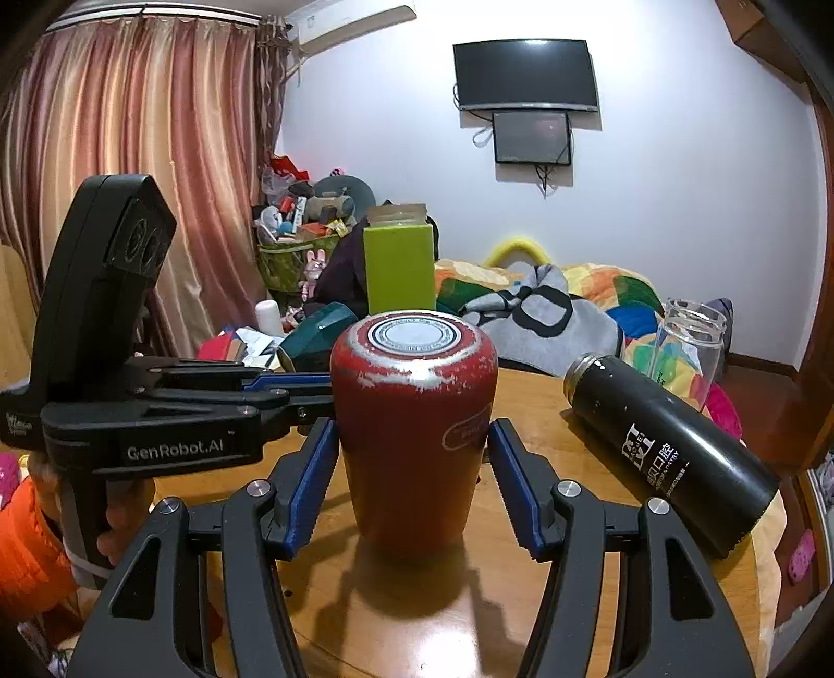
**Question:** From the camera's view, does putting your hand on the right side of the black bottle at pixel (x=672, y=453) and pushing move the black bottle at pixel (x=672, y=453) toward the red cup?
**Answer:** yes

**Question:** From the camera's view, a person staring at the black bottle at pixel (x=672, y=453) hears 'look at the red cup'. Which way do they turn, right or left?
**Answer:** left

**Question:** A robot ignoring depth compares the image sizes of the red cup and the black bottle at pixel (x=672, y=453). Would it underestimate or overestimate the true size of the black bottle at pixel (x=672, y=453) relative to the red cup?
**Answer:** underestimate

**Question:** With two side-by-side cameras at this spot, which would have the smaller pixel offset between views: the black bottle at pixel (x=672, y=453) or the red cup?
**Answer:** the black bottle

